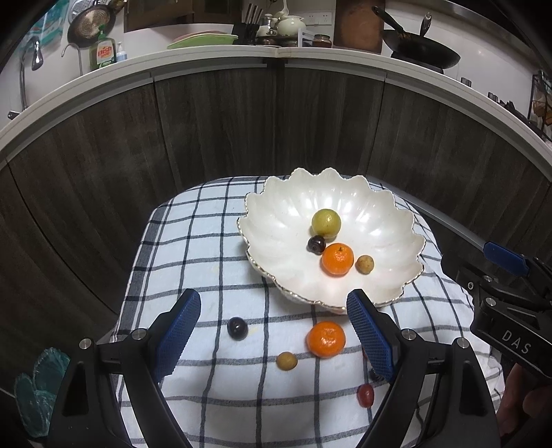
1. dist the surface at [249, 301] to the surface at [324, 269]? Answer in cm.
11.7 cm
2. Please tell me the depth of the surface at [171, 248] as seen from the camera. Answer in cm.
32.9 cm
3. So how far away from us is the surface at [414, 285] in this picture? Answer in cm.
27.7 cm
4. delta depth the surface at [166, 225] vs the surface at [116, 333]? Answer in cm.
15.5 cm
